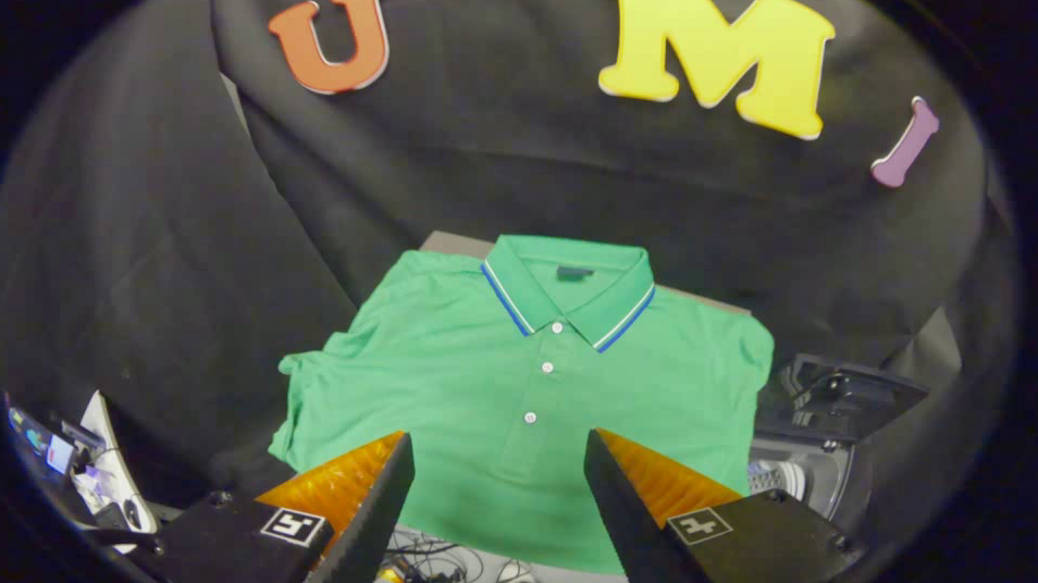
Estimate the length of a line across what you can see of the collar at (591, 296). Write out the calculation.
Actual size ~ 14.7 cm
Edge pixels: (491, 284), (648, 303)
Size in pixels = sqrt((648 - 491)**2 + (303 - 284)**2) = 158 px
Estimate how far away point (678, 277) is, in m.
0.78
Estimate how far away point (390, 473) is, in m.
0.11
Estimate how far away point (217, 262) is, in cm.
64.4
